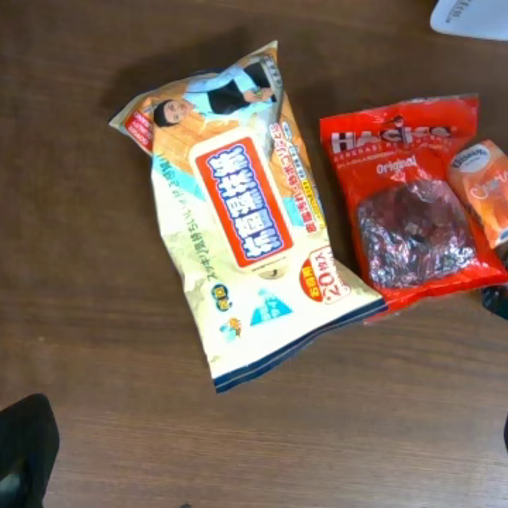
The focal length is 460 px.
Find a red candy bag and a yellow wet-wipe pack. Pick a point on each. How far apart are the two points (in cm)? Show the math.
Red candy bag: pixel (426, 254), depth: about 32.7 cm
Yellow wet-wipe pack: pixel (273, 291), depth: about 32.9 cm
Difference in the image plane: about 11.3 cm
Depth difference = 32.9 - 32.7 = 0.2 cm
Distance = sqrt(difference in the image plane^2 + depth difference^2) = sqrt(11.3^2 + 0.2^2) = 11.3 cm
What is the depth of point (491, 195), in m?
0.329
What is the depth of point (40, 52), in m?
0.351
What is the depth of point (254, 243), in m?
0.327
